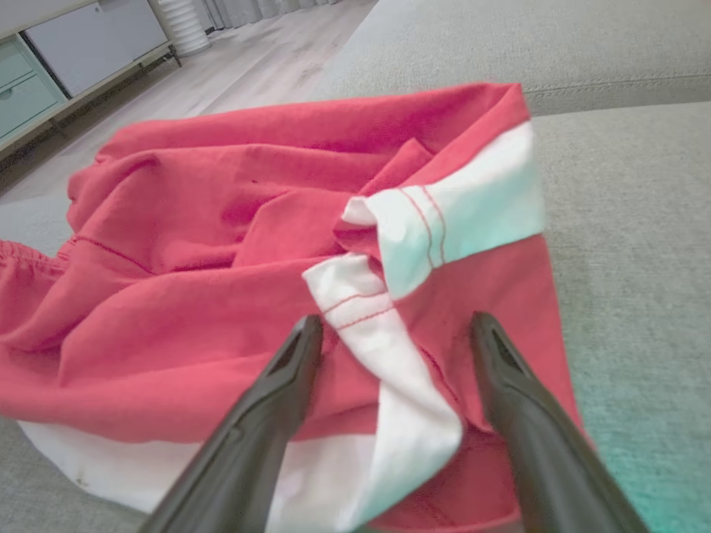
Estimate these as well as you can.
* **distance camera to the surface at (703, 179):** 15 centimeters
* **the white-striped hem at (390, 348) z distance from camera:** 9 centimeters
* **depth to the surface at (182, 343):** 12 centimeters
* **spatial distance the surface at (182, 343) to the white-striped hem at (390, 348):** 7 centimeters
* **the surface at (147, 343) distance to camera:** 13 centimeters
